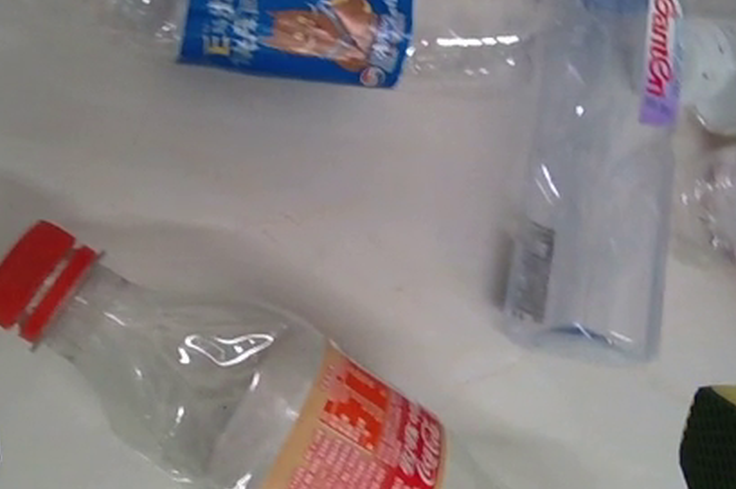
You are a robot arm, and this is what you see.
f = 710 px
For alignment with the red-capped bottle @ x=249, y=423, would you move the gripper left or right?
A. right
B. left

B. left

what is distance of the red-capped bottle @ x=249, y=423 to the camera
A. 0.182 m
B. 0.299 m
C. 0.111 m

A. 0.182 m

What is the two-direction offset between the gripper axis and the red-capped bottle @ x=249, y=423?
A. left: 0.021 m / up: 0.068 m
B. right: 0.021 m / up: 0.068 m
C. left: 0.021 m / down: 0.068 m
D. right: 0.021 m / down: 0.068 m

C. left: 0.021 m / down: 0.068 m

